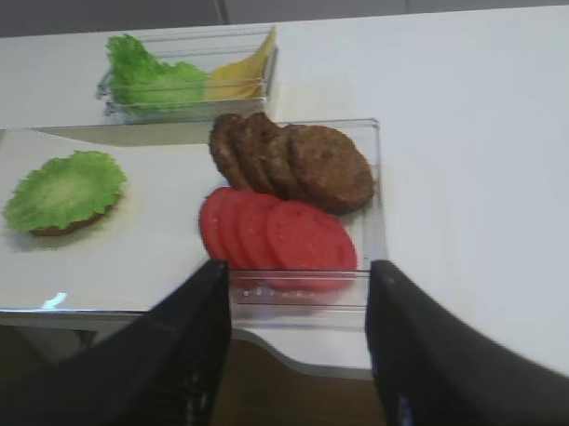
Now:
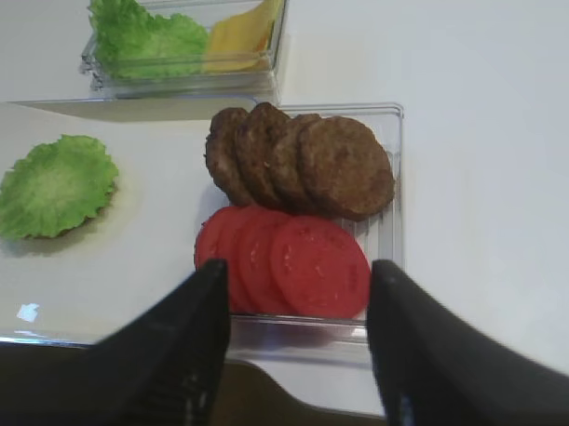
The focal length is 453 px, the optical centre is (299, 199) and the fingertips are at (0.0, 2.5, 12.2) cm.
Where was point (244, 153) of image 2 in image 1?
[242, 145]
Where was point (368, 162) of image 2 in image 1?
[350, 163]
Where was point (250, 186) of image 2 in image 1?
[247, 174]
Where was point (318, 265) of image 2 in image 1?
[309, 242]
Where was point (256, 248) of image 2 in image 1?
[253, 221]
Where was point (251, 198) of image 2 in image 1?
[248, 185]
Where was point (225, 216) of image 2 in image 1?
[225, 194]
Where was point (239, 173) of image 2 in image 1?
[238, 162]
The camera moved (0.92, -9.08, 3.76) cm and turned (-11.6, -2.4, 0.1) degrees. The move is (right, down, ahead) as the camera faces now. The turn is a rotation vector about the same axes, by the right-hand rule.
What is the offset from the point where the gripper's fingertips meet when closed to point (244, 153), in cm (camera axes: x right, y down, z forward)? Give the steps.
In image 1: (242, 145)
Lens distortion: small
With the camera's turn undone = (242, 145) rotated by (11.6, 2.4, -0.1) degrees = (259, 49)
Parallax in y = 49 - 153 = -104 px
Pixels from centre = 49 - 199 = -150 px
Depth = (focal length · move down - pixels from centre · move ahead) / parallax = (453 · (-9.08) - (-150) · 3.76) / (-104) = (-4113.24 - (-564)) / (-104) = -3549.24 / (-104) = 34.1 cm
Right of the camera = (x - centre x) · depth / focal length = (244 - 299) · 34.1 / 453 = -4.1 cm
Down from the camera = (y - centre y) · depth / focal length = (153 - 199) · 34.1 / 453 = -3.5 cm
From the fingertips = (right, down, depth) - fingertips = (-4.1, -3.5, 34.1) - (0.0, 2.5, 12.2) = (-4.1, -6.0, 21.9) cm
Between the fingers? no
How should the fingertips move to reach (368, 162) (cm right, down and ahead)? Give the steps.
In image 1: (350, 163)
Lens distortion: small
With the camera's turn undone = (350, 163) rotated by (11.6, 2.4, -0.1) degrees = (372, 67)
Parallax in y = 67 - 162 = -95 px
Pixels from centre = 67 - 199 = -132 px
Depth = (focal length · move down - pixels from centre · move ahead) / parallax = (453 · (-9.08) - (-132) · 3.76) / (-95) = (-4113.24 - (-496.32)) / (-95) = -3616.92 / (-95) = 38.1 cm
Right of the camera = (x - centre x) · depth / focal length = (368 - 299) · 38.1 / 453 = 5.8 cm
Down from the camera = (y - centre y) · depth / focal length = (162 - 199) · 38.1 / 453 = -3.1 cm
From the fingertips = (right, down, depth) - fingertips = (5.8, -3.1, 38.1) - (0.0, 2.5, 12.2) = (5.8, -5.6, 25.9) cm
Between the fingers? no
